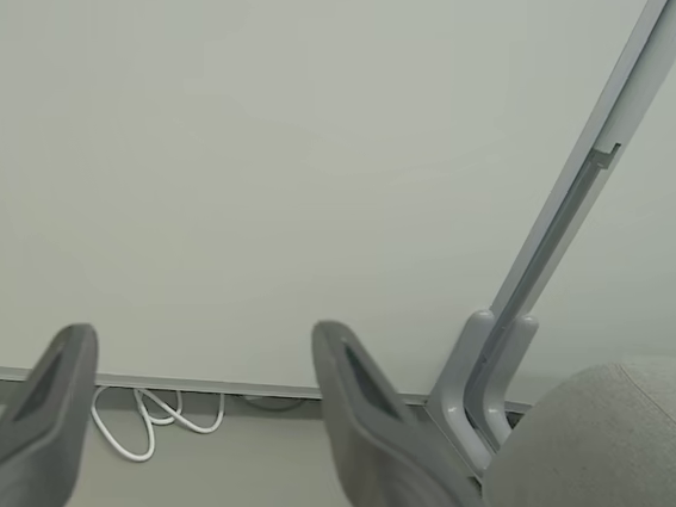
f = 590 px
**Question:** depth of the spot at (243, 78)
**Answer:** approx. 0.616m

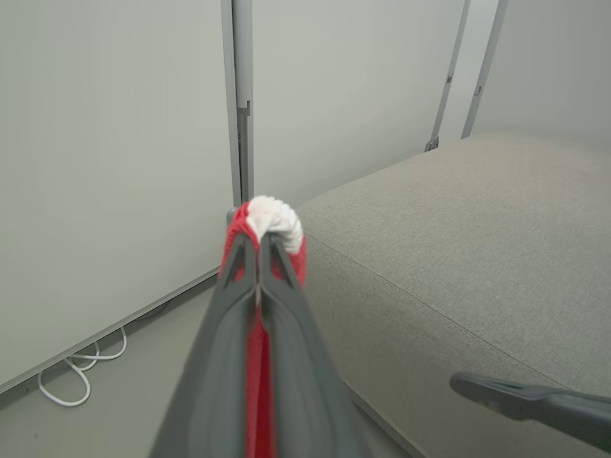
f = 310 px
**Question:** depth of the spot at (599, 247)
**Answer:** approx. 0.485m

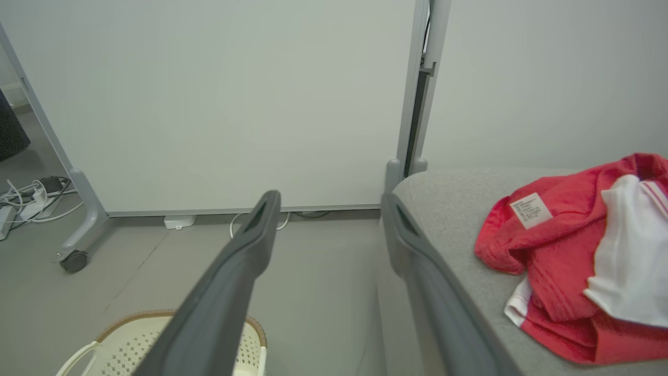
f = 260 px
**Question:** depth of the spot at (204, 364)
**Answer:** approx. 0.050m

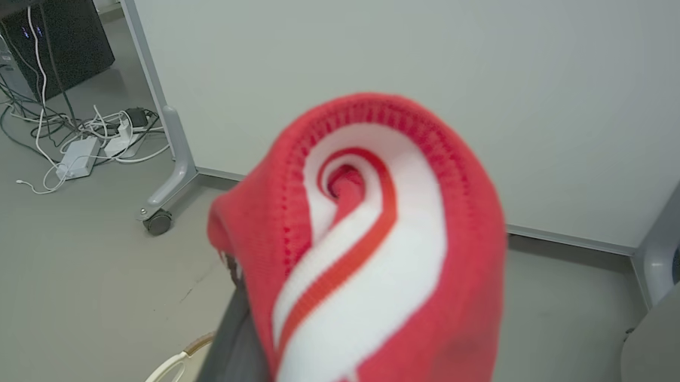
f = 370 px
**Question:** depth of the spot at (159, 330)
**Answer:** approx. 0.616m

